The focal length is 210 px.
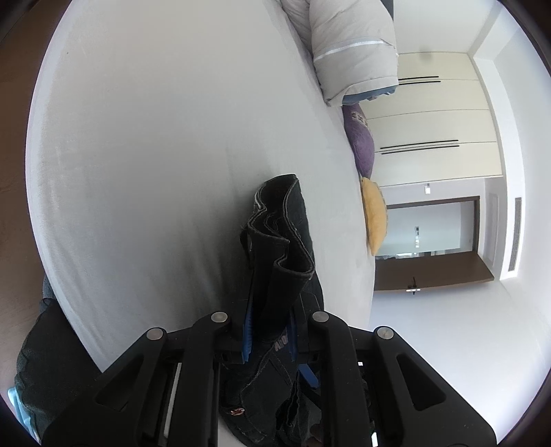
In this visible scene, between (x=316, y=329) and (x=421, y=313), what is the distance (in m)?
2.489

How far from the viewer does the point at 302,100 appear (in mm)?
445

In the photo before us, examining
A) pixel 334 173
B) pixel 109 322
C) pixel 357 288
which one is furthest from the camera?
pixel 357 288

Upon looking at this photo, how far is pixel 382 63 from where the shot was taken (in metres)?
0.427

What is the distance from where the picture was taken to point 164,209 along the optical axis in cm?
14.3

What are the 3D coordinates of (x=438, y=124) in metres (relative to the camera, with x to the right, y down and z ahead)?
(1.927, -1.122, 1.703)

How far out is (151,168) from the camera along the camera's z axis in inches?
5.25

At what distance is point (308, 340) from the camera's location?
0.072m

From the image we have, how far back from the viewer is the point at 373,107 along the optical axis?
2.009m

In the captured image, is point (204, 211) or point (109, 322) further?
point (204, 211)

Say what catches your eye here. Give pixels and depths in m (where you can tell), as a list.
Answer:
- white bed [155, 138]: 0.135 m
- black pants [280, 241]

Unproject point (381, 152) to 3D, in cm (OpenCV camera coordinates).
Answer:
(126.3, -80.1, 213.8)

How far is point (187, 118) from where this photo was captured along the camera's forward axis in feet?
0.535

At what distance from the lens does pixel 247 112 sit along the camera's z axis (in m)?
0.248

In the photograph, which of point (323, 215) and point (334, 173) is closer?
point (323, 215)

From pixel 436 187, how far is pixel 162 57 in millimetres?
3225

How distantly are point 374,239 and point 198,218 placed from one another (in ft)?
3.757

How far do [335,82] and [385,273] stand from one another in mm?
2575
